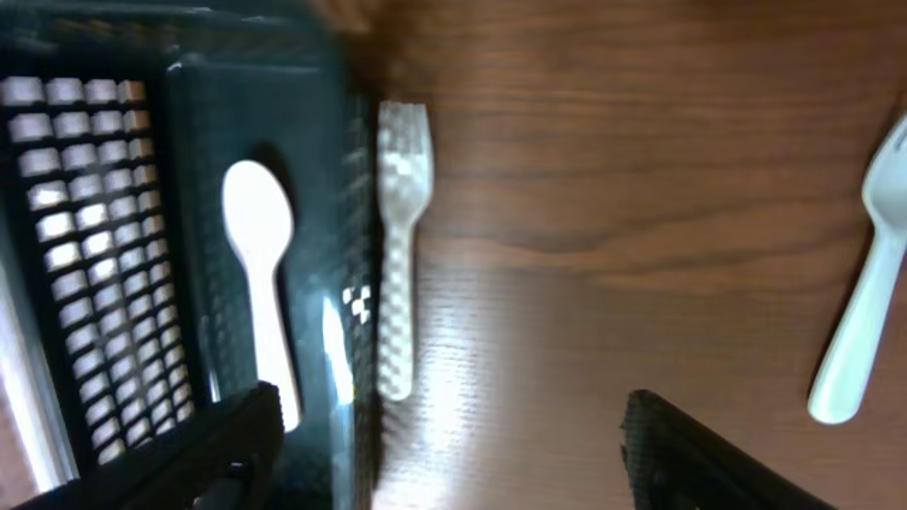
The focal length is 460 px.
- how much further does the gripper need to advance to be level with the white fork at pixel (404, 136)
Give it in millimetres.
- Approximately 142 mm
- Figure out whether the white fork lies left or right of the hand.
- Left
- In the wrist cam view, is the white fork up or down from where the gripper points, and by how much (millimetres)?
- Up: 32 mm
